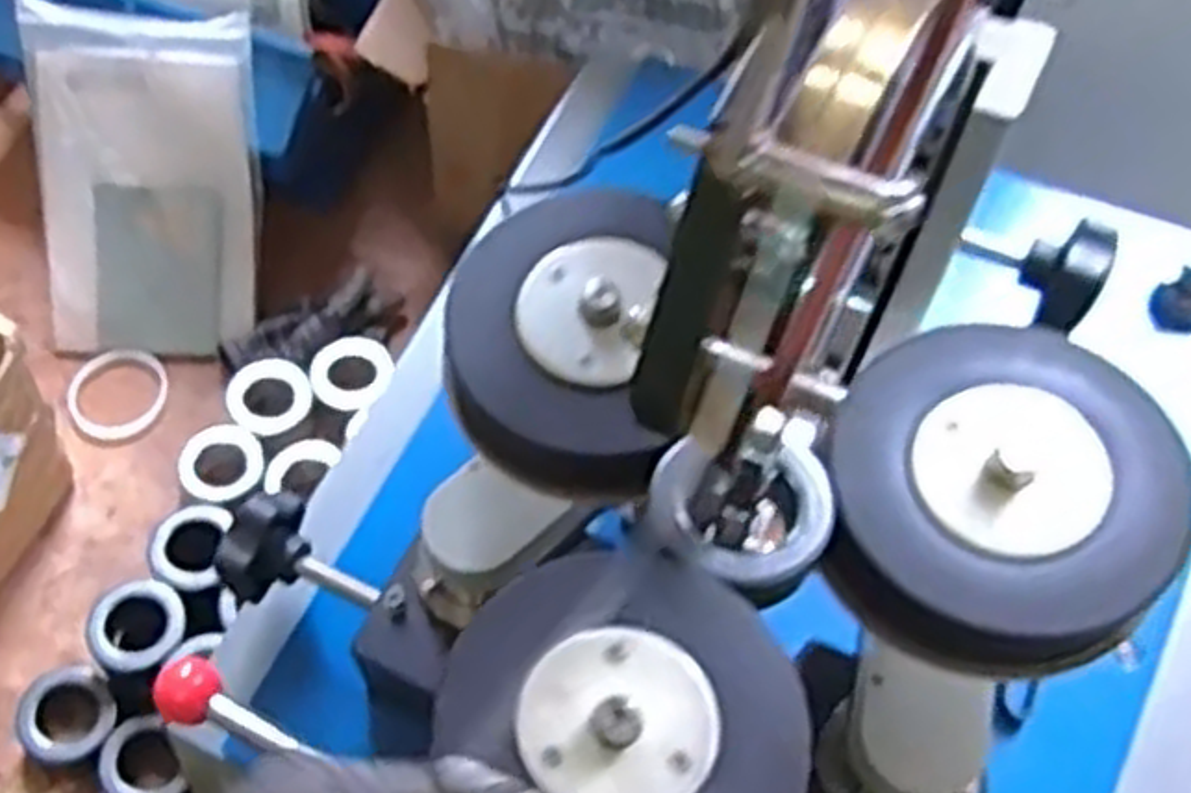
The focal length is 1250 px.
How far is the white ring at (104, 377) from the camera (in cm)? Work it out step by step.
Opposite edges: (62, 397), (169, 397)
Actual size ≈ 9.2 cm
Size in the image = 169 - 62 = 107 px
Depth = focal length · actual size / size in the image = 1250 · 9.2 / 107 = 107.5 cm
